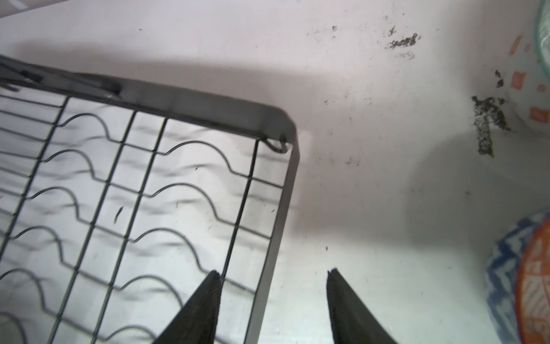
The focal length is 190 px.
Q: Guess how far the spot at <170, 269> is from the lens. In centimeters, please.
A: 16.8 centimeters
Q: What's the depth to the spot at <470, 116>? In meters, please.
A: 0.154 meters
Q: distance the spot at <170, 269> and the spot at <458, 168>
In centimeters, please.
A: 24.8 centimeters
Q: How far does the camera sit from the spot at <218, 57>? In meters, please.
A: 0.201 meters
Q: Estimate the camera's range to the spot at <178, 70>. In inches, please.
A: 8.1 inches
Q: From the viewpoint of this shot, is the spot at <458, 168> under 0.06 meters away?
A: no
